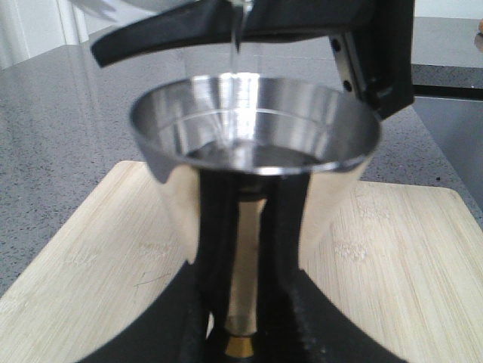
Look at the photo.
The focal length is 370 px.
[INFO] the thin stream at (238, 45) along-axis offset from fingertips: 0.011 metres
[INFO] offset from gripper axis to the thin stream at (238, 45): 0.001 metres left; 0.067 metres up
